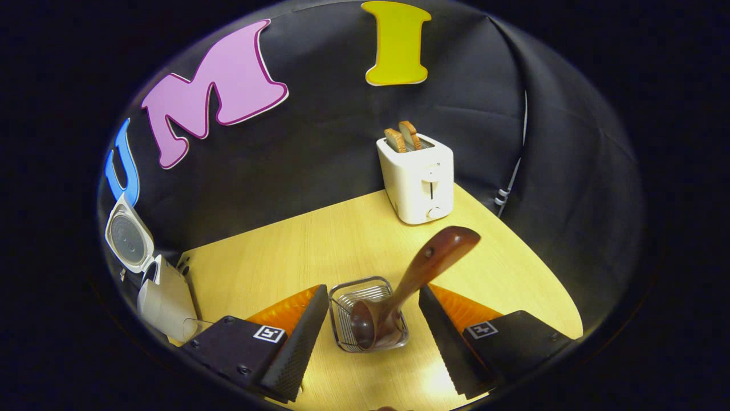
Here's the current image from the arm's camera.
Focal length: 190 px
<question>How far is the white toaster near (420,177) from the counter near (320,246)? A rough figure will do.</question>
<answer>26 cm</answer>
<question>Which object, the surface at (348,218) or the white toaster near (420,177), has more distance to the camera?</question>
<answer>The surface at (348,218)</answer>
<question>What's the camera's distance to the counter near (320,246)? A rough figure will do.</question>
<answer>38 cm</answer>
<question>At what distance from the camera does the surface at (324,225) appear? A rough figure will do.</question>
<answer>44 cm</answer>
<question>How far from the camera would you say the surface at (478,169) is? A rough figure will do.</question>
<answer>47 cm</answer>
